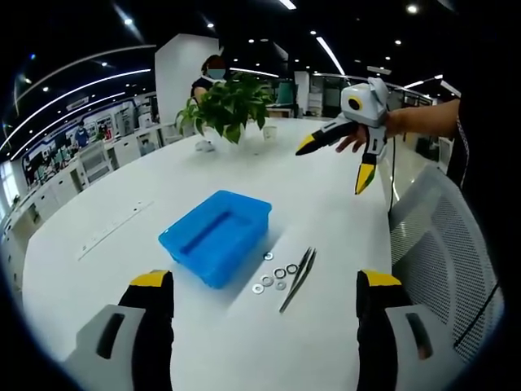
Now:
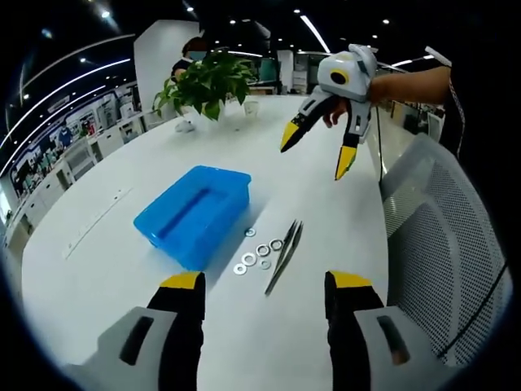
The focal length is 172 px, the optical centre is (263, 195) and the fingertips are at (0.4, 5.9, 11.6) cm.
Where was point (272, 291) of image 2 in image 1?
[286, 309]
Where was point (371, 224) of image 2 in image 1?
[379, 252]
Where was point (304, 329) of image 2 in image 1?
[316, 344]
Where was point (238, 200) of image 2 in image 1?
[258, 227]
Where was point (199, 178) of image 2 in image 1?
[222, 202]
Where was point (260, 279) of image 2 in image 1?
[276, 299]
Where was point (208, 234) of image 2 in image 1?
[231, 255]
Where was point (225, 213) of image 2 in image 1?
[247, 238]
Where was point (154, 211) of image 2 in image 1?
[179, 229]
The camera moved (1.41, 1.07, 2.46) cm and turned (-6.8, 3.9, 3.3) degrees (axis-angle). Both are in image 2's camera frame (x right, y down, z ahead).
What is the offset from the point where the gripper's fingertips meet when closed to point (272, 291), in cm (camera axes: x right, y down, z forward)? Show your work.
In image 1: (286, 309)
Lens distortion: too large to triangulate
Depth ≈ 17.8 cm
Right of the camera ≈ 1.0 cm
Down from the camera ≈ 11.2 cm
From the fingertips = (right, down, depth) - fingertips = (1.0, 11.2, 17.8) - (0.4, 5.9, 11.6) = (0.6, 5.3, 6.2) cm
Between the fingers? no
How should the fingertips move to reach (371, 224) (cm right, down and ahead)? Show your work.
In image 1: (379, 252)
Lens distortion: too large to triangulate
Depth ≈ 24.3 cm
Right of the camera ≈ 18.0 cm
Down from the camera ≈ 4.8 cm
From the fingertips = (right, down, depth) - fingertips = (18.0, 4.8, 24.3) - (0.4, 5.9, 11.6) = (17.6, -1.1, 12.7) cm
Between the fingers? no
